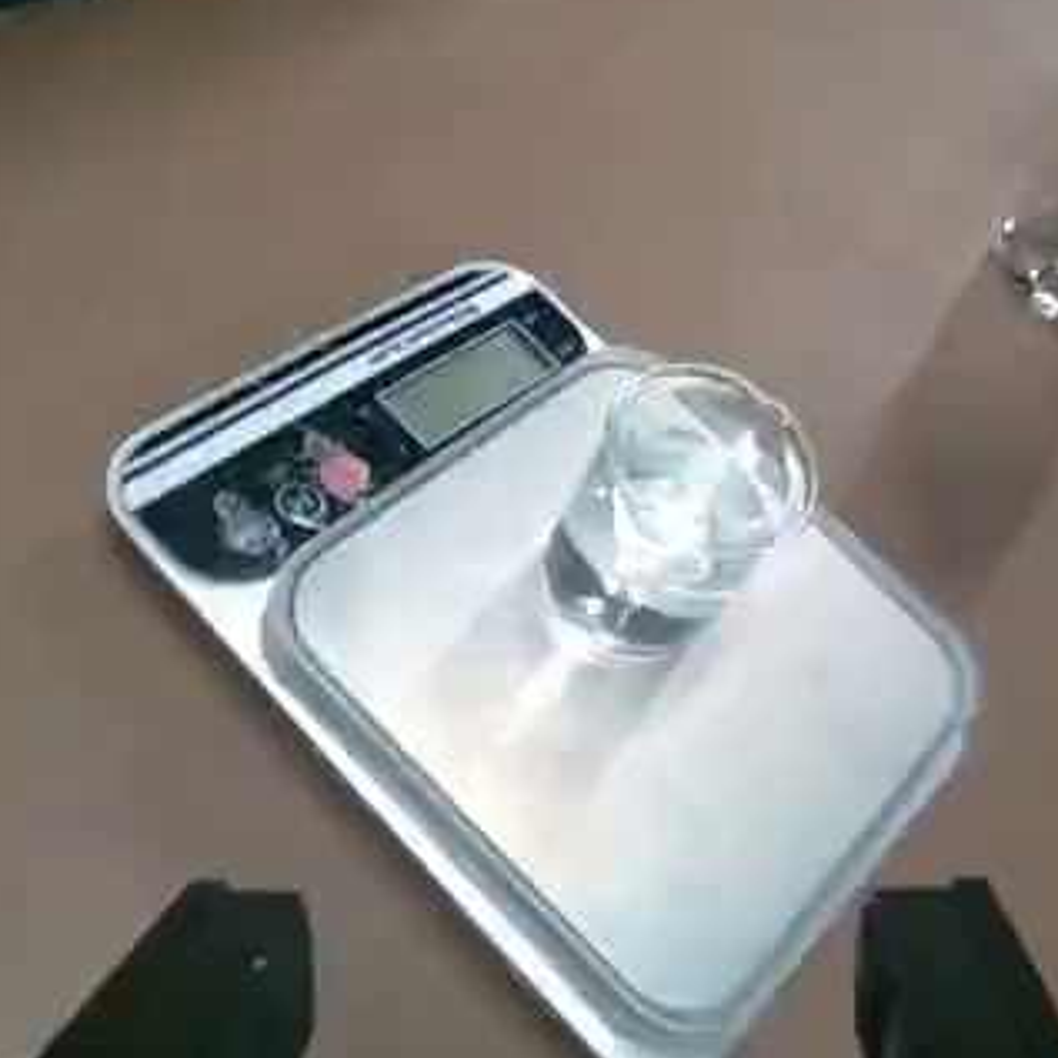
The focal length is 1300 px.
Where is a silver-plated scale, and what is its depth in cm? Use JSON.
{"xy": [635, 685], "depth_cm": 32.0}
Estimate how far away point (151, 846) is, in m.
0.29
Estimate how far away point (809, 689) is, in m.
0.34
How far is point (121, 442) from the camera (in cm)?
33.8
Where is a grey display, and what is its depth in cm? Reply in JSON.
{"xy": [468, 382], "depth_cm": 36.9}
